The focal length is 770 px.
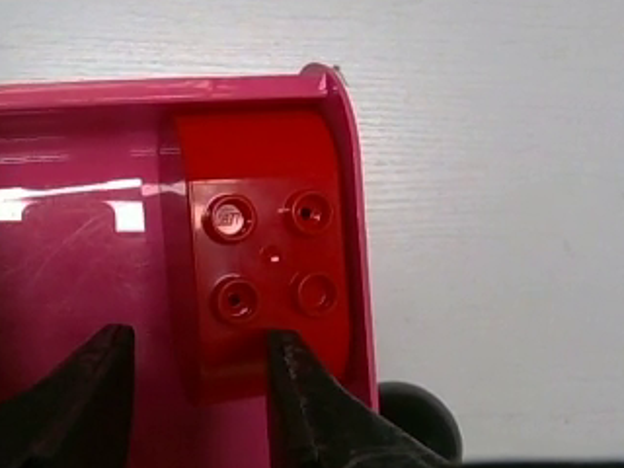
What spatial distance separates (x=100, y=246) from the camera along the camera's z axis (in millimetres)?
166

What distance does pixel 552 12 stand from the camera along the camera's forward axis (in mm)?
345

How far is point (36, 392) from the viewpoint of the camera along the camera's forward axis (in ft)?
0.338

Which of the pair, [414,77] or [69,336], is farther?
[414,77]

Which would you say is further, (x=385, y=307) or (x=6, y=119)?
(x=385, y=307)

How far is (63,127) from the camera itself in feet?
0.519

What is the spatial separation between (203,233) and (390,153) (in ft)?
0.627

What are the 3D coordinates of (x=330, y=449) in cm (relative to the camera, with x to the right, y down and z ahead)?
(0.2, 2.5, 8.7)

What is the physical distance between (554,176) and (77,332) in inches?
9.49

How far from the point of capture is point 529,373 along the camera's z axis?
13.46 inches

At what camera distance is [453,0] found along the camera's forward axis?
0.336 m

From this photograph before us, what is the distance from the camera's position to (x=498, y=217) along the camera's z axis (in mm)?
339

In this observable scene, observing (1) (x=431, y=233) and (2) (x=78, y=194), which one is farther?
(1) (x=431, y=233)

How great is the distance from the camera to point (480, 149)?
1.108 ft

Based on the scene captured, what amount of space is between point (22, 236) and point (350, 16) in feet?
0.668

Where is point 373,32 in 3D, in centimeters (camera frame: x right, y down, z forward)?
(2.5, -8.4, 32.8)

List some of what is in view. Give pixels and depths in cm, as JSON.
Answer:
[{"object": "red brick", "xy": [270, 242], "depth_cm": 15.1}]
